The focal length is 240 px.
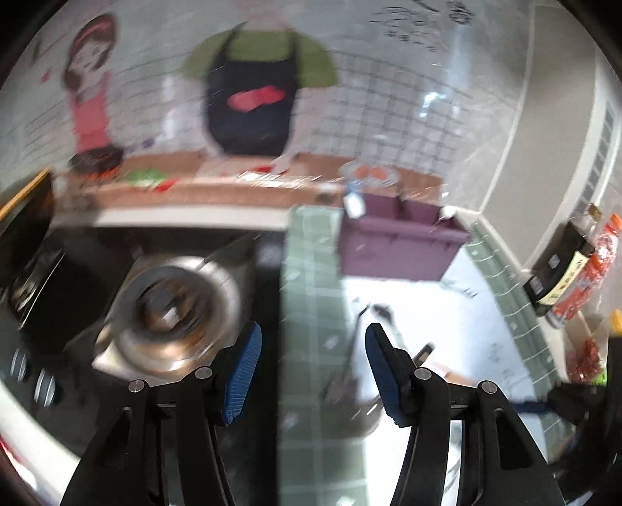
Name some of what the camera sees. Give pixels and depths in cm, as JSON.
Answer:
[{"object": "cartoon cook decal", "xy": [256, 89], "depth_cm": 31.1}, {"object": "steel pot", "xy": [175, 308], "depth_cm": 23.5}, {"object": "green-bordered white mat", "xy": [311, 280], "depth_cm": 33.1}, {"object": "purple utensil holder", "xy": [396, 248], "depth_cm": 31.2}]

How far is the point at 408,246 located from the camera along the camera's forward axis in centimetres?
30.8

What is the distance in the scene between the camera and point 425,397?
60mm

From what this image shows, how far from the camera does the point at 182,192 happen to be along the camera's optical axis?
42.1 centimetres

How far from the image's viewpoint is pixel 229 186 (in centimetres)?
42.5

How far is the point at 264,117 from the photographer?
0.348 m

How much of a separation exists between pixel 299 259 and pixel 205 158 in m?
0.268

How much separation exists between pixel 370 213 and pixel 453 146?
25.3 centimetres

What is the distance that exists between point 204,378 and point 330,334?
0.220m

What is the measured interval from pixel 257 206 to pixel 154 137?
0.861 feet

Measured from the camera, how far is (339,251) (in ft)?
1.163

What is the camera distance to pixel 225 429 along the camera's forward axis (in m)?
0.177

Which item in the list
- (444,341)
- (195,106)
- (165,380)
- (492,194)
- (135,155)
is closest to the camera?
(165,380)

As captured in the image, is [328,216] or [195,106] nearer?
[195,106]

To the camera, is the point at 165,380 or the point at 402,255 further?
the point at 402,255

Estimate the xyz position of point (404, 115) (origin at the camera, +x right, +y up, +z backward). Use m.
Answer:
(0.165, 0.264, -0.345)

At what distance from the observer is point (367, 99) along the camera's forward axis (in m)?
0.327

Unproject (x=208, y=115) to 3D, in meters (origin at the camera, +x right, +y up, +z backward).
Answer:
(-0.181, 0.259, -0.332)
